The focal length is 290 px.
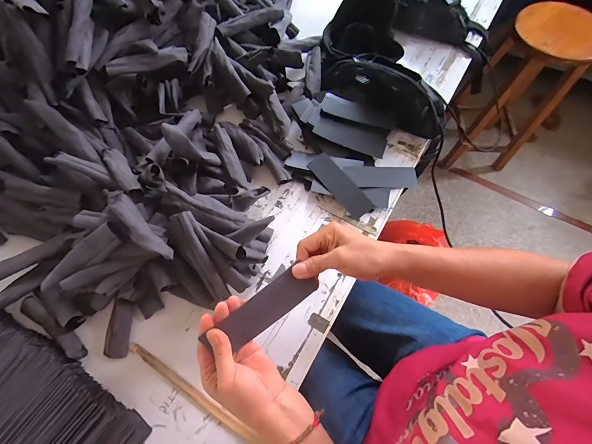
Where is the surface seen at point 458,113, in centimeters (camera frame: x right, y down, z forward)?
(80.5, -53.8, 144.1)

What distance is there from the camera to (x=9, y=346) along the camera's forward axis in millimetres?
436

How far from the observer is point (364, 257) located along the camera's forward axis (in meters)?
0.343

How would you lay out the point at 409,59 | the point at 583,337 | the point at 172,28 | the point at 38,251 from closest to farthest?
1. the point at 583,337
2. the point at 38,251
3. the point at 172,28
4. the point at 409,59

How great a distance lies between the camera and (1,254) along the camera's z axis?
0.542 metres

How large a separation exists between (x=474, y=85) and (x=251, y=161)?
65.3cm

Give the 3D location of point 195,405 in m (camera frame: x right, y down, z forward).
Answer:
(-0.150, 0.276, 0.437)

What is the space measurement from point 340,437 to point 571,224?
4.950 feet

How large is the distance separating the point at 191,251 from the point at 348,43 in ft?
2.052

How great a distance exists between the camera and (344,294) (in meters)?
0.493

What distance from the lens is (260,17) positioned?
2.152 ft

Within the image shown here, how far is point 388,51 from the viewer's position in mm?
696

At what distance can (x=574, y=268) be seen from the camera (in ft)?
1.066

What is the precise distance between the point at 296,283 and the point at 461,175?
140.4 cm

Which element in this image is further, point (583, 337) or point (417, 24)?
point (417, 24)

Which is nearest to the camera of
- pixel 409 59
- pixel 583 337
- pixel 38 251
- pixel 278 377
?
pixel 583 337

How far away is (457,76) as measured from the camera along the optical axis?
0.697m

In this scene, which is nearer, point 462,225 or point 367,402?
point 367,402

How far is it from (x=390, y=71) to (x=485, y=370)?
52.5 cm

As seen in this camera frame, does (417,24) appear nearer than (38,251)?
No

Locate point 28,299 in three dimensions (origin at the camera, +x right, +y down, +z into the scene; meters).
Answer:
(-0.444, 0.128, 0.483)

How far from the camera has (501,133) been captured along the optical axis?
1.519m

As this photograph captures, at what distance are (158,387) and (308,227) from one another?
1.162 ft
